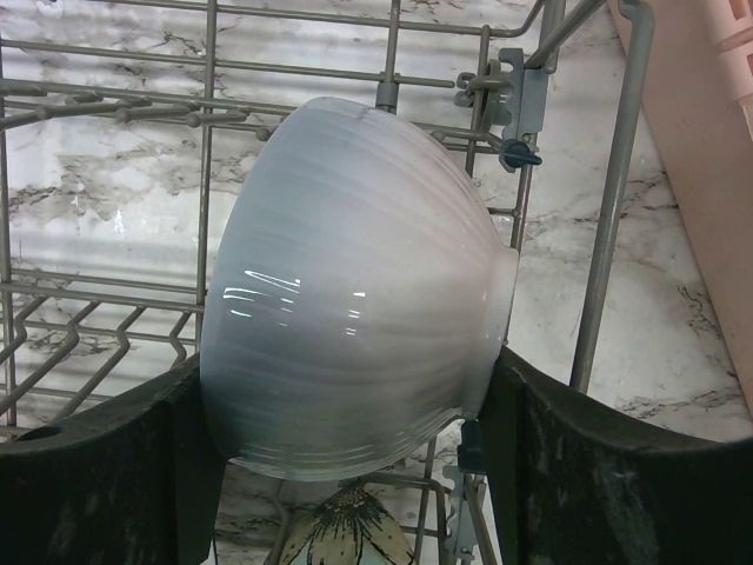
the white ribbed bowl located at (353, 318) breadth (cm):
7.3
